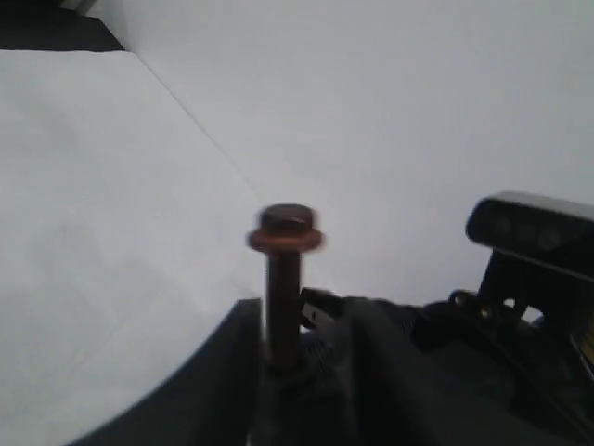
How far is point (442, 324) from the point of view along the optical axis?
0.194m

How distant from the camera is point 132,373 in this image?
37.9 cm

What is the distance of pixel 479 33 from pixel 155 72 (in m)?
0.473

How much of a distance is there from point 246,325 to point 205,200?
1.740 feet

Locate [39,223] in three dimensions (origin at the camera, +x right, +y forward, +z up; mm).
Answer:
(-224, 401, -18)

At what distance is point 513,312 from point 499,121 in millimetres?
427

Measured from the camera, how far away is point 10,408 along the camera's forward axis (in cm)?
29.7

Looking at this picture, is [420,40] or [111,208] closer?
[111,208]

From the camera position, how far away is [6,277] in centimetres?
35.0

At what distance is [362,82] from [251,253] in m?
0.275

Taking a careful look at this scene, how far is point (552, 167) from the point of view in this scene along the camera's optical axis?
0.573 meters

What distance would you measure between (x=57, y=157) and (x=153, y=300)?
6.90 inches

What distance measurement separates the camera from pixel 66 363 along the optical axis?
34.4 centimetres

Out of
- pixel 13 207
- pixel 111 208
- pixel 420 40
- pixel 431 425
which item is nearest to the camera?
pixel 431 425

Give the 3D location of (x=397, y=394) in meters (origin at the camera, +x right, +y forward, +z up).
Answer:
(0.016, 0.073, -0.030)

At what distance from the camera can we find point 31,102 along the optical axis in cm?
48.4

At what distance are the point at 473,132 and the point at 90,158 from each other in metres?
0.461

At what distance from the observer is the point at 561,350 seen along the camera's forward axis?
191mm

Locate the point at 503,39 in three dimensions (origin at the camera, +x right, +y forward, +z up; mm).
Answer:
(244, 550, 195)

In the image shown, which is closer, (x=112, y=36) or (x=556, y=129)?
(x=556, y=129)

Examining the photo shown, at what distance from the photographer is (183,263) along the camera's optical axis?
50.7 centimetres

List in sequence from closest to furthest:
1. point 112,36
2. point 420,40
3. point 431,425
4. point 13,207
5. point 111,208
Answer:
point 431,425 < point 13,207 < point 111,208 < point 420,40 < point 112,36

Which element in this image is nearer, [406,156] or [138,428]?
[138,428]
